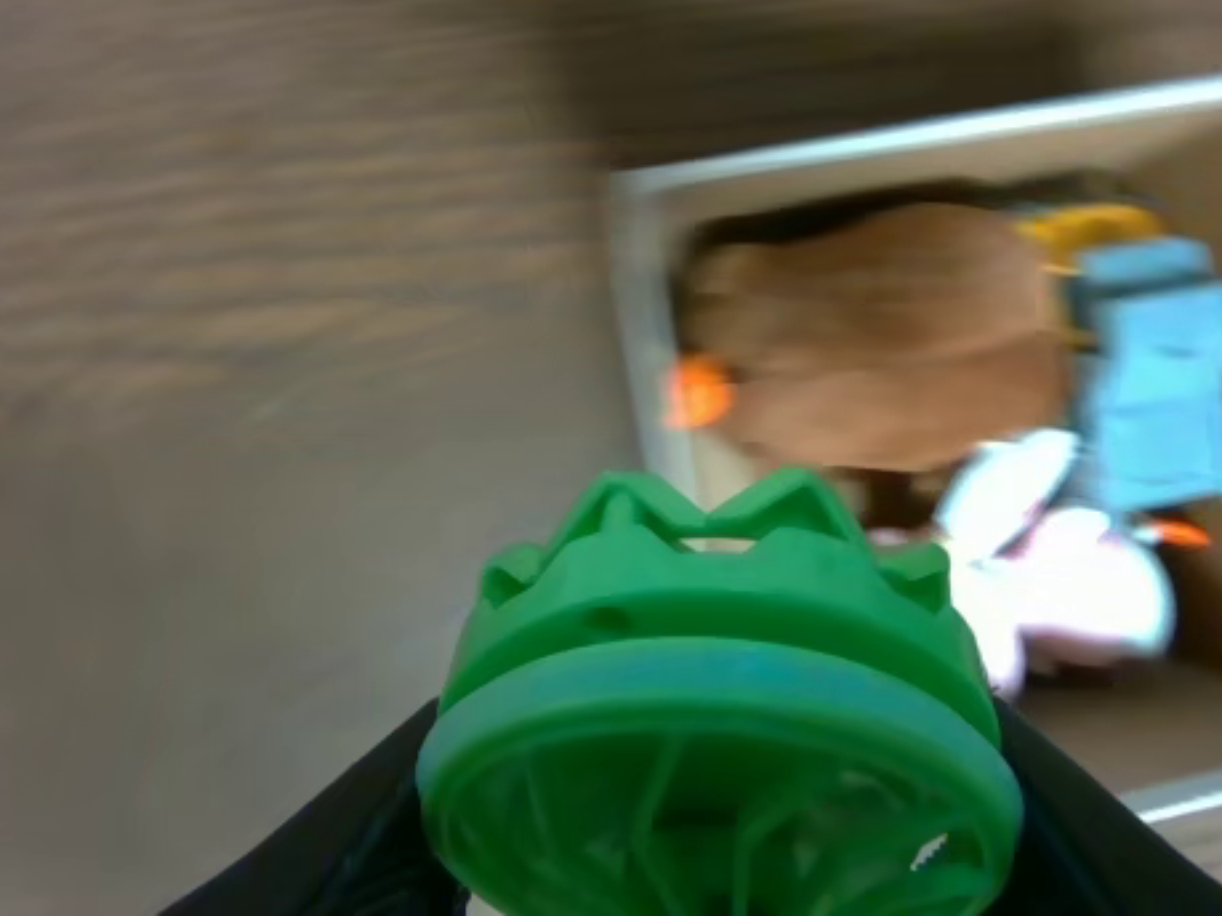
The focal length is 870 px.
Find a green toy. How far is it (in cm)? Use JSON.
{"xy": [709, 752], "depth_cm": 6.6}
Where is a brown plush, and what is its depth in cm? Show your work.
Location: (874, 326)
Edges: (736, 377), (1055, 306)
Apparent span = sqrt((1055 - 736)^2 + (377 - 306)^2) = 327 px
Actual span: about 9.3 cm
Distance = focal length * actual span / apparent span = 870 * 9.3 / 327 = 24.7 cm
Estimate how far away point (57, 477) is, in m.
0.289
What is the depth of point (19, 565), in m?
0.290
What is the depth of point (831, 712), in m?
0.062
